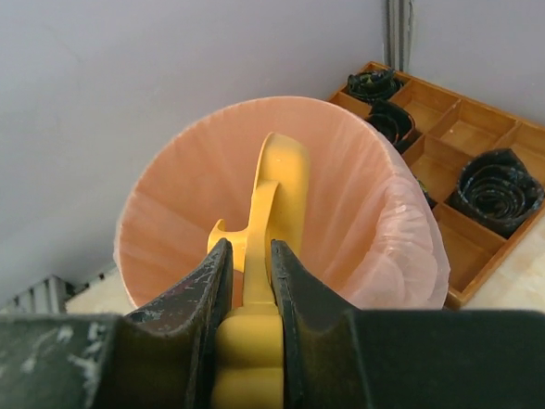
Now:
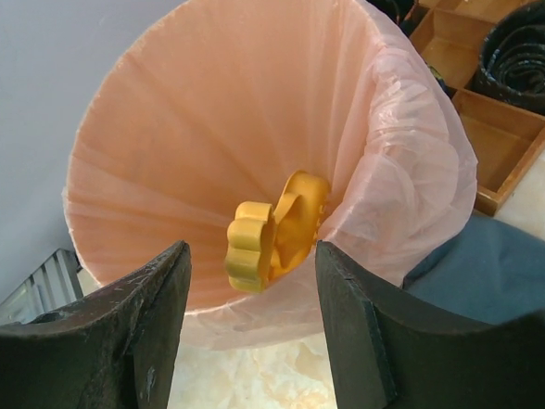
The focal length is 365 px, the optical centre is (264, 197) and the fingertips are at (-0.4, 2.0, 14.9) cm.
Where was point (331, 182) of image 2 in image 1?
[328, 261]
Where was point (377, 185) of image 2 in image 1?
[379, 276]
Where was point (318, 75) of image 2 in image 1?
[332, 178]
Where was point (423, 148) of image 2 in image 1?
[414, 256]
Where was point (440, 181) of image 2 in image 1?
[423, 281]
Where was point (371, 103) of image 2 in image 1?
[380, 214]
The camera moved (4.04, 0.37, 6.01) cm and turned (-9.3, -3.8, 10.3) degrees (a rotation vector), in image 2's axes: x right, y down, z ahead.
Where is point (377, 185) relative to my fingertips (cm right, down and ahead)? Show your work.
Match in image 1: (379, 276)
Lens distortion: small
With the camera's turn undone = (379, 276) rotated by (9.3, 3.8, -10.3) degrees = (411, 193)
Shift in x = 411 - 377 = 34 px
Pixels from centre = 411 - 264 = 147 px
Depth = (focal length × move right - pixels from centre × move ahead) / shift = (365 × 4.04 - 147 × 6.01) / 34 = (1474.6 - 883.47) / 34 = 591.13 / 34 = 17.4 cm
Right of the camera = (x - centre x) × depth / focal length = (377 - 264) × 17.4 / 365 = 5.4 cm
Down from the camera = (y - centre y) × depth / focal length = (185 - 197) × 17.4 / 365 = -0.6 cm
From the fingertips = (right, down, depth) - fingertips = (5.4, -0.6, 17.4) - (-0.4, 2.0, 14.9) = (5.8, -2.6, 2.5) cm
If I closed now, would that point be between the fingertips? no
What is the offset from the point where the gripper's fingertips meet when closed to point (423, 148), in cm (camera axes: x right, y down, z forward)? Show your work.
Match in image 1: (414, 256)
Lens distortion: small
With the camera's turn undone = (414, 256) rotated by (9.3, 3.8, -10.3) degrees = (445, 167)
Shift in x = 445 - 423 = 22 px
Pixels from centre = 445 - 264 = 181 px
Depth = (focal length × move right - pixels from centre × move ahead) / shift = (365 × 4.04 - 181 × 6.01) / 22 = (1474.6 - 1087.81) / 22 = 386.79 / 22 = 17.6 cm
Right of the camera = (x - centre x) × depth / focal length = (423 - 264) × 17.6 / 365 = 7.7 cm
Down from the camera = (y - centre y) × depth / focal length = (148 - 197) × 17.6 / 365 = -2.4 cm
From the fingertips = (right, down, depth) - fingertips = (7.7, -2.4, 17.6) - (-0.4, 2.0, 14.9) = (8.1, -4.4, 2.7) cm
If I closed now, would that point be between the fingertips? no
